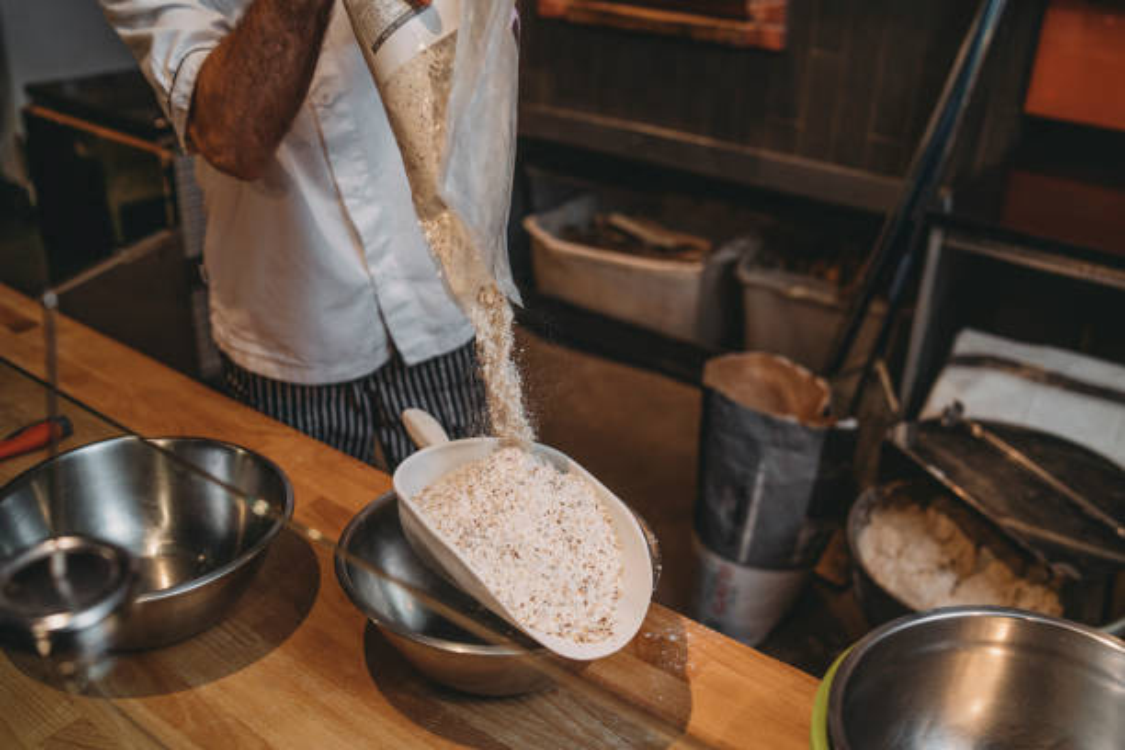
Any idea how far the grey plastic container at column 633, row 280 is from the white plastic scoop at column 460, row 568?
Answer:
Looks like 7.0 ft.
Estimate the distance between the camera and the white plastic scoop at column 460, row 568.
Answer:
Depth: 3.7 ft.
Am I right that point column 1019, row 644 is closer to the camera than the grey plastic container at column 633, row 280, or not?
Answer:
yep
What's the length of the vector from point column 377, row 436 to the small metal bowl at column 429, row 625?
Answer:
It's about 2.5 ft.
